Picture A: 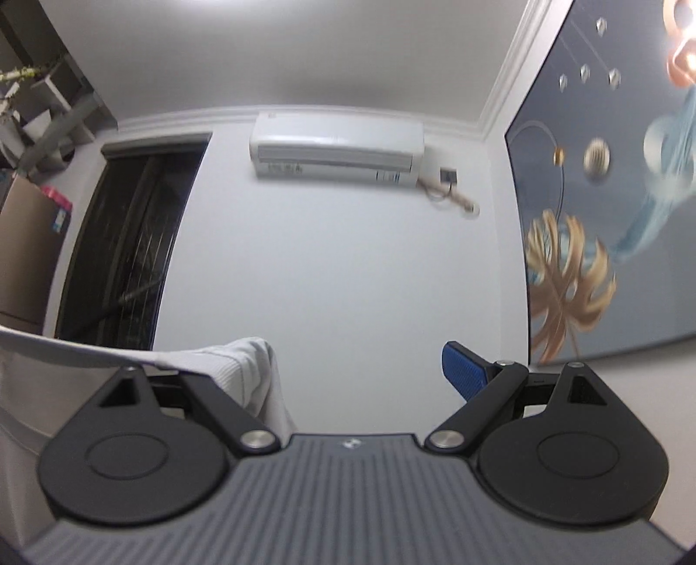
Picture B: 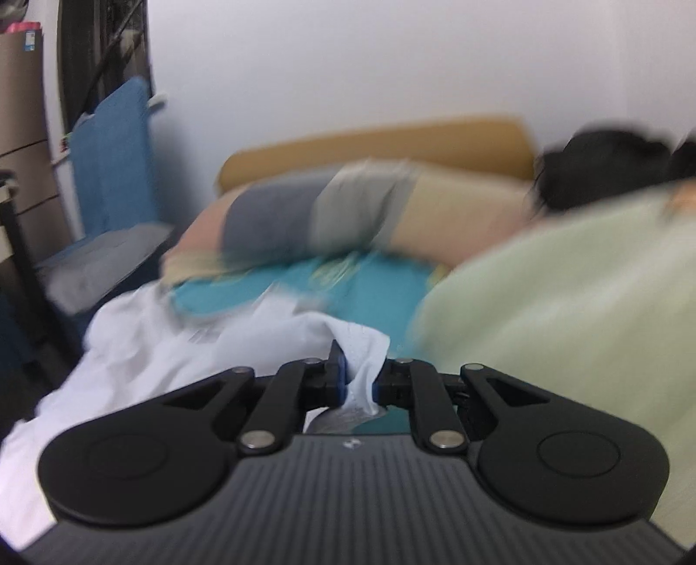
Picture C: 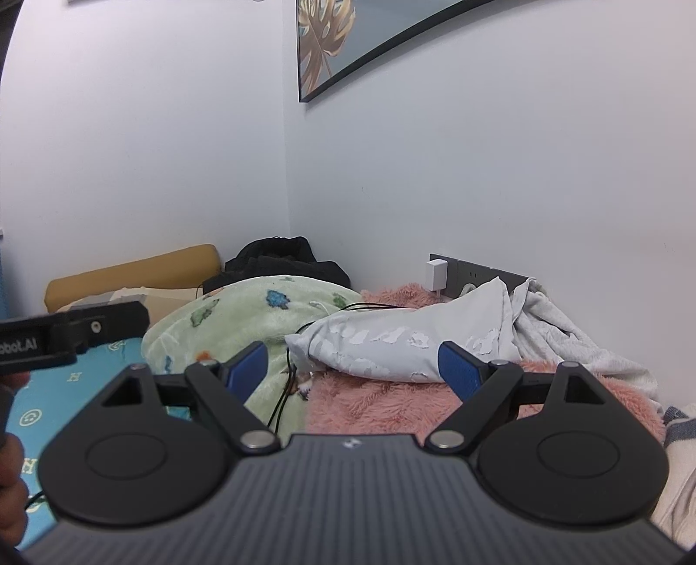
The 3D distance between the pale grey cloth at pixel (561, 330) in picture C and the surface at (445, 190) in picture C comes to 0.35 m.
